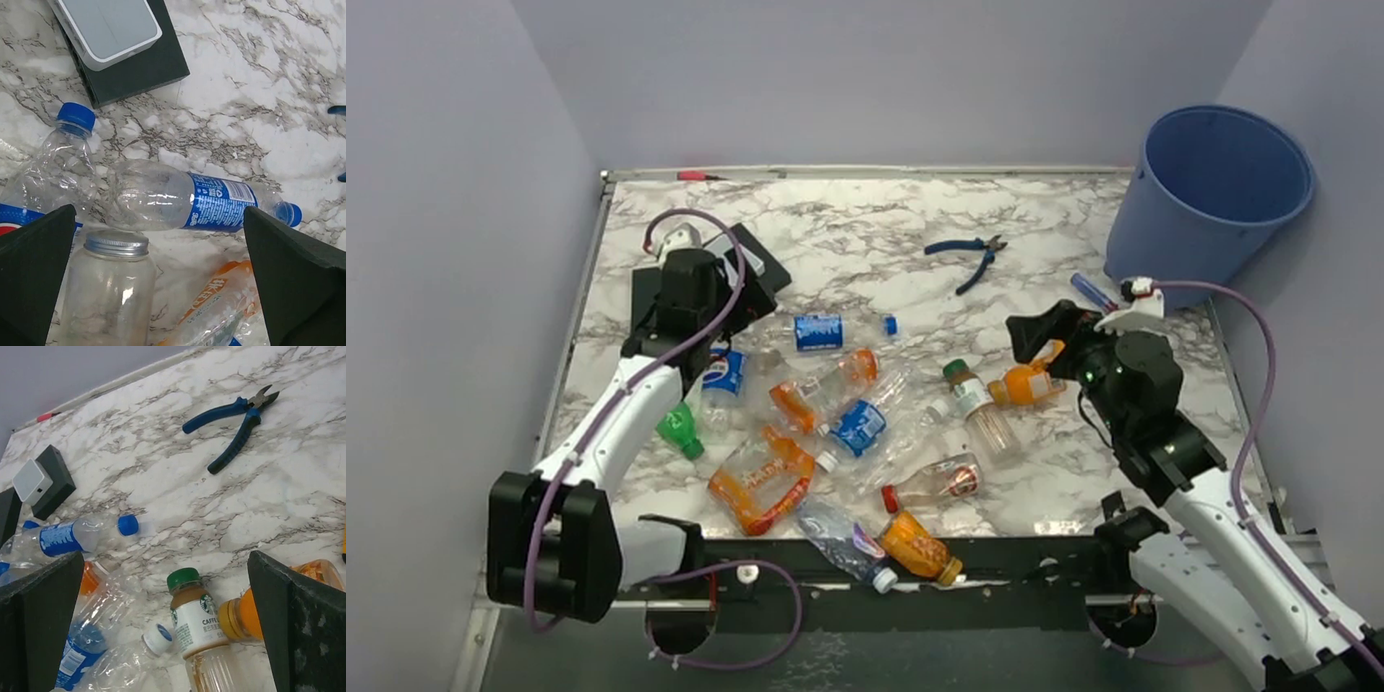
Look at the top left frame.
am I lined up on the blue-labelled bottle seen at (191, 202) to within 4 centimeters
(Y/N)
N
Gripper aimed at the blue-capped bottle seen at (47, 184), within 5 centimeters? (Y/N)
N
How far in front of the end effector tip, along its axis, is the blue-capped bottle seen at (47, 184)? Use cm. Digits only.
6.1
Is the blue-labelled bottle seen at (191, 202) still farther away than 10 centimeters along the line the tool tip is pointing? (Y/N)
N
